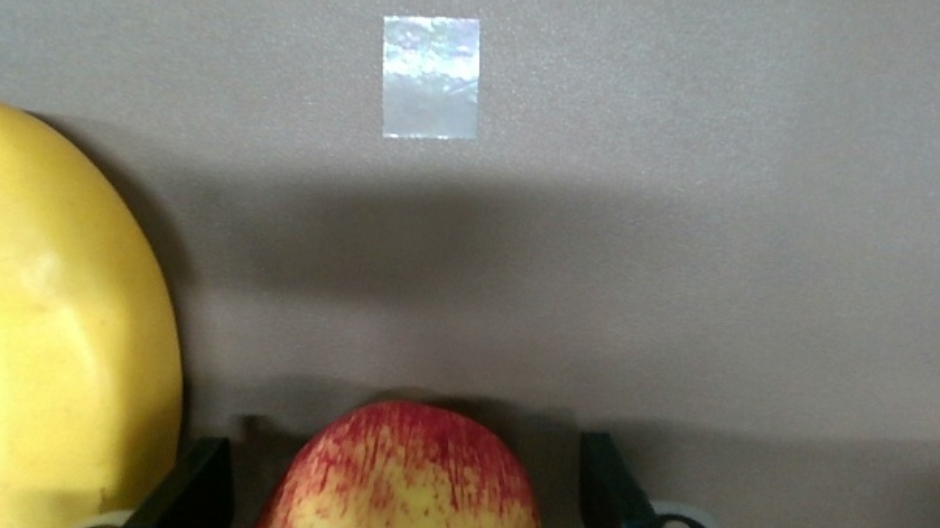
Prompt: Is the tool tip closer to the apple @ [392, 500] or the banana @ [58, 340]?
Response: The apple

